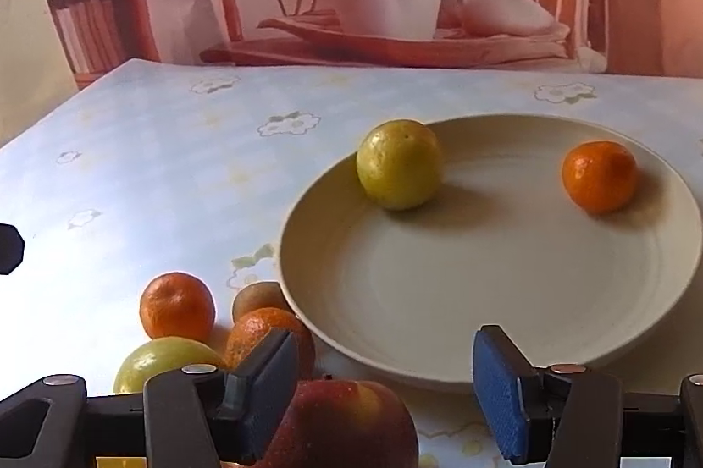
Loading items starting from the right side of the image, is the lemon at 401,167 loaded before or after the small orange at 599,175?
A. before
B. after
B. after
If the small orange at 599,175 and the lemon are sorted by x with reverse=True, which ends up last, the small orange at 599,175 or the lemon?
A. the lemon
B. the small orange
A. the lemon
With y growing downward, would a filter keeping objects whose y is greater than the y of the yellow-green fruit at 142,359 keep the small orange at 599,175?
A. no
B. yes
A. no
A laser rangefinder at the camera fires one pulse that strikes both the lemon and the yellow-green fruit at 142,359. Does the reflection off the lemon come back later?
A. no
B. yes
B. yes
